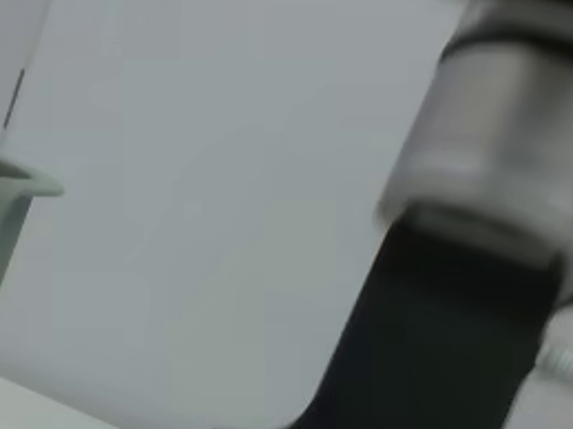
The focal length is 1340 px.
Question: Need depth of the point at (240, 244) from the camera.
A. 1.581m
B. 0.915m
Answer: B

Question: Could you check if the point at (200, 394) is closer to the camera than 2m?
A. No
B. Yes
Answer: B

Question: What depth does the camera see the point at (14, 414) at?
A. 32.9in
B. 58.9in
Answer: A

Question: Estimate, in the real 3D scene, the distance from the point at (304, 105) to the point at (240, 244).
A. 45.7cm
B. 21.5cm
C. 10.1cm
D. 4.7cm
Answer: C

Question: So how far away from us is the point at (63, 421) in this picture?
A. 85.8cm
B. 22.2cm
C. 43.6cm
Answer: A

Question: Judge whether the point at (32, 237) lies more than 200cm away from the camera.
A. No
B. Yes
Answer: A

